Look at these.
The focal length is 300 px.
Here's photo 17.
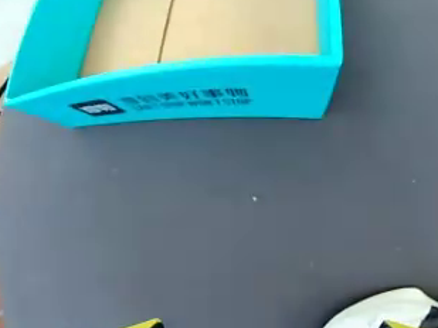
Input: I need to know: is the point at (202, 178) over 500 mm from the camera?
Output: no
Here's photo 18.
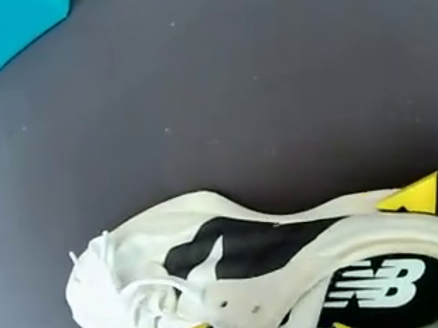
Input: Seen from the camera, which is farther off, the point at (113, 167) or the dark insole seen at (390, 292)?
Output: the point at (113, 167)
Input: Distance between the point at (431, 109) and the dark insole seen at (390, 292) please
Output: 123 mm
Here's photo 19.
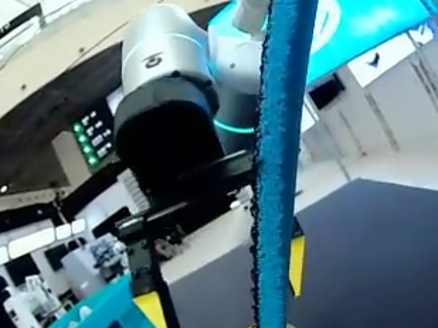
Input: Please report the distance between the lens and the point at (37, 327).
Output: 4290 mm
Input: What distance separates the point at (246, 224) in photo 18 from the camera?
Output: 158 mm
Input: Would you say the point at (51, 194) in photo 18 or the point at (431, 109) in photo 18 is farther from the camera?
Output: the point at (51, 194) in photo 18
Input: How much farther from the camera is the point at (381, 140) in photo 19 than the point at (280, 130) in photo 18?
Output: 4134 mm
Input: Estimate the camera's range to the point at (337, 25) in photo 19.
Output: 1246 mm
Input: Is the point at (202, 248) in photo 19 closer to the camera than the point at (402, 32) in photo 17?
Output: no
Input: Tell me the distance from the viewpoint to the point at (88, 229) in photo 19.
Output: 7079 mm
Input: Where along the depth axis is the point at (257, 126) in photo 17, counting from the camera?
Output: 356 mm
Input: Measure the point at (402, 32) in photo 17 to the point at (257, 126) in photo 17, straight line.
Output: 244 mm
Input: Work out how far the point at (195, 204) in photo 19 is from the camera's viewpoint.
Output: 223 mm
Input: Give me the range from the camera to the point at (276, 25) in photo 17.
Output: 364 mm
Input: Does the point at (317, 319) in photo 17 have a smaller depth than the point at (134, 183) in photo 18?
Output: no
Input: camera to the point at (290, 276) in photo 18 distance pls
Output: 107 mm
